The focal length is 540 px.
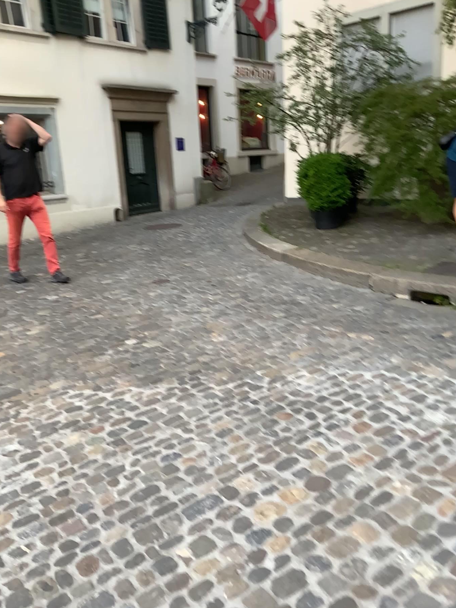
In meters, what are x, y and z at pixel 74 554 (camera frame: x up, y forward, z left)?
(-0.95, 2.05, 0.58)

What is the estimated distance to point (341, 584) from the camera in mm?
1825

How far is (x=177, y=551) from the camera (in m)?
2.01

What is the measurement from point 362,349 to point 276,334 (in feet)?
2.26

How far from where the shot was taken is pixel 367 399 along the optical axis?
3007 mm

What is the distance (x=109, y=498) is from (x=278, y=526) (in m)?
0.75

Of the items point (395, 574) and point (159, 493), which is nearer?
point (395, 574)

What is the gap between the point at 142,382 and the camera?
345 cm

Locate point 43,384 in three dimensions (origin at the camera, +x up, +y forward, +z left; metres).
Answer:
(-0.53, 3.50, 1.20)

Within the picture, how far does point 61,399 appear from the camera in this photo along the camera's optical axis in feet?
10.8

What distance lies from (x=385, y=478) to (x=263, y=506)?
1.79 ft

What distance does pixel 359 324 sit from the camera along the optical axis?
166 inches

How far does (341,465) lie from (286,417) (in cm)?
51

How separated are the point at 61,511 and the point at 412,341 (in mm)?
2569

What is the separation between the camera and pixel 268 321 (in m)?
4.41

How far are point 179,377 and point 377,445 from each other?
138 cm

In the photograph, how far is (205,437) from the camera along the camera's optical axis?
2.77 m

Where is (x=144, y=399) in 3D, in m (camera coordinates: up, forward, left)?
(-0.57, 3.22, 0.50)

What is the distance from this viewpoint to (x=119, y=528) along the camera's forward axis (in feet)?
7.08
